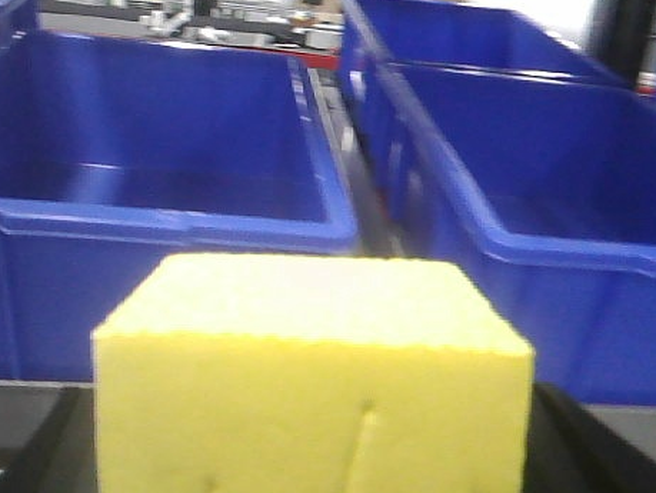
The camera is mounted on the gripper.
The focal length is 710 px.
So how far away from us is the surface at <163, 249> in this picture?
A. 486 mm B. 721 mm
A.
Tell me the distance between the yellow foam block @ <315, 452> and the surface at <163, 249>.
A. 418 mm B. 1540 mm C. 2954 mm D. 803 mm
A.
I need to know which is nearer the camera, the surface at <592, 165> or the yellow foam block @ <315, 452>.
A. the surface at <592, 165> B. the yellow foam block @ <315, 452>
B.
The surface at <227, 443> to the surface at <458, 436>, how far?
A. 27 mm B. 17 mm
A.
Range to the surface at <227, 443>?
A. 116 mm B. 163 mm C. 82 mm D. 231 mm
C.
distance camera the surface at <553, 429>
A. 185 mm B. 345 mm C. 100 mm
C.
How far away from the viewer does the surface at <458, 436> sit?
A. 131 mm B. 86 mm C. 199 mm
B.
